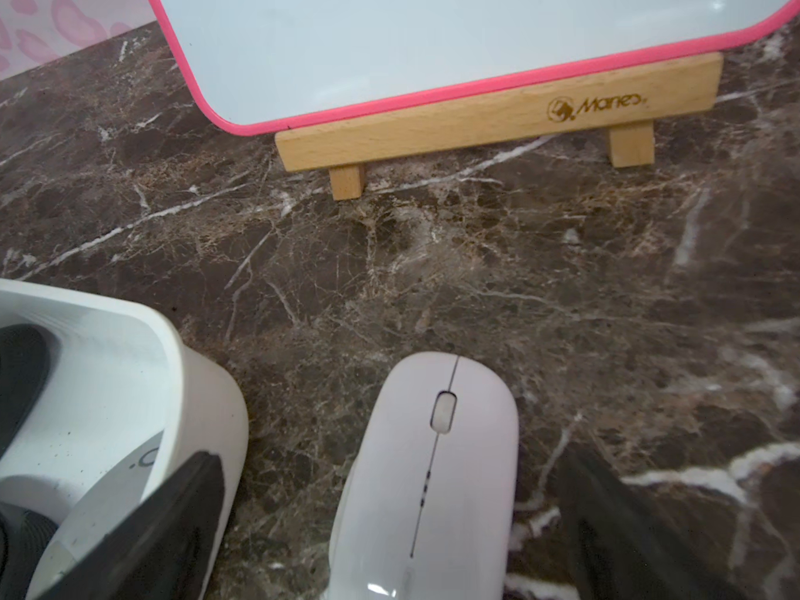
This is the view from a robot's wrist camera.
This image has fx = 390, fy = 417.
Please give the horizontal and the vertical move that line up the jaws with the pink-framed whiteboard near x=335, y=7. (Unit: metres) Leave out the unit. Use signs: + is right and up.
Answer: -0.024, 0.100
Which of the wooden easel and the white mouse near x=425, y=510 sits nearer to my fingertips?
Answer: white mouse
distance camera the pink-framed whiteboard near x=335, y=7
(Unit: metres) Leave out the unit.
Answer: 0.180
